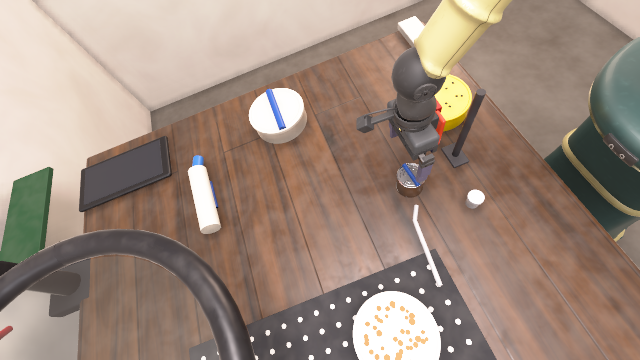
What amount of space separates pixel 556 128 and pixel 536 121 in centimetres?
9.1

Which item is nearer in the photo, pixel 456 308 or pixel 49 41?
pixel 456 308

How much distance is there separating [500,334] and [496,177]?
323 mm

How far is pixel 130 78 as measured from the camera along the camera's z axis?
183.1cm

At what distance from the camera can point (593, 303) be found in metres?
0.546

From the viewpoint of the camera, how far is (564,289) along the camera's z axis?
0.563m

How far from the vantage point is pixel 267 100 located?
83.9cm

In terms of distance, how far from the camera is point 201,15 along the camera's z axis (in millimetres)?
1670

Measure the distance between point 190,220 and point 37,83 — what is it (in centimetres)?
104.1

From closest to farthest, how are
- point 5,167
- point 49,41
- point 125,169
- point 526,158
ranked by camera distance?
point 526,158, point 125,169, point 5,167, point 49,41

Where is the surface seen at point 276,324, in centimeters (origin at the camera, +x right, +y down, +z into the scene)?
(-9.0, 29.9, 62.3)

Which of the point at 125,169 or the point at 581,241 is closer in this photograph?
the point at 581,241

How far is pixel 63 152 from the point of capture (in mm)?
1204

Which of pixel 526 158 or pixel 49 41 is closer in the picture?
pixel 526 158

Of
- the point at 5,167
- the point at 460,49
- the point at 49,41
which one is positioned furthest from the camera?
the point at 49,41

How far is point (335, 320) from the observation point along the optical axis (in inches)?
23.87

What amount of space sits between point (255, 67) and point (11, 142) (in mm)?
1370

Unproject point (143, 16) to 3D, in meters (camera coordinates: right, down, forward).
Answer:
(-0.924, -0.856, 1.578)

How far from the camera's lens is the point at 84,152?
4.319 ft

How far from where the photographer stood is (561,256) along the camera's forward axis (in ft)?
1.928

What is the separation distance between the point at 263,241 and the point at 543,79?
1755 mm

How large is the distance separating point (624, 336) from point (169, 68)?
2.199 m

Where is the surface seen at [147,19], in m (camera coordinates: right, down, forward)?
(-0.914, -0.850, 1.596)
